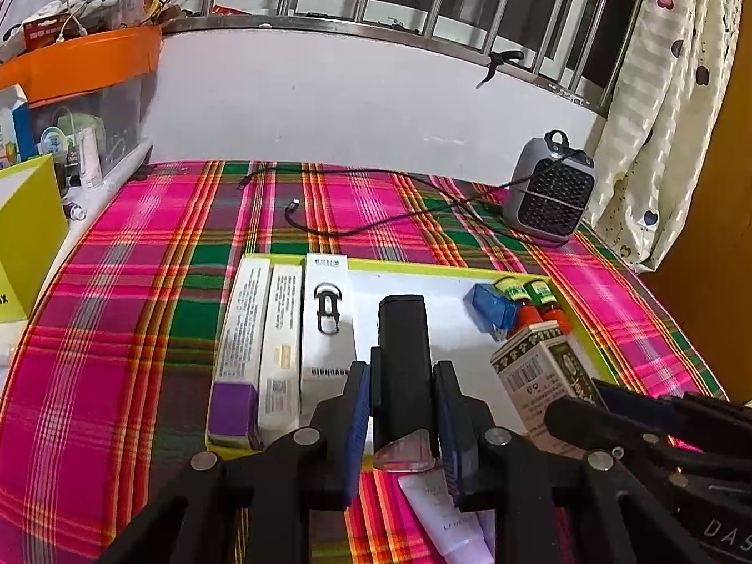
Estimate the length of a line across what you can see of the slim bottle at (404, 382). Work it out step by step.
Actual size ≈ 1.9 cm
Edges: (377, 384), (431, 382)
Size in the image = √((431 − 377)² + (384 − 382)²) = 54 px
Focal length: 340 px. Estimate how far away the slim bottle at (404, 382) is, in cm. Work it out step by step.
Depth = focal length × actual size / size in the image = 340 × 1.9 / 54 = 12.0 cm
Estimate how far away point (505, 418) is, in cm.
21.8
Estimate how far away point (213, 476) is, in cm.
6.3
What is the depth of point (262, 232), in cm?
31.6
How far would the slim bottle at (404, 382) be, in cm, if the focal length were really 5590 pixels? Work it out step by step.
Depth = focal length × actual size / size in the image = 5590 × 1.9 / 54 = 196.7 cm
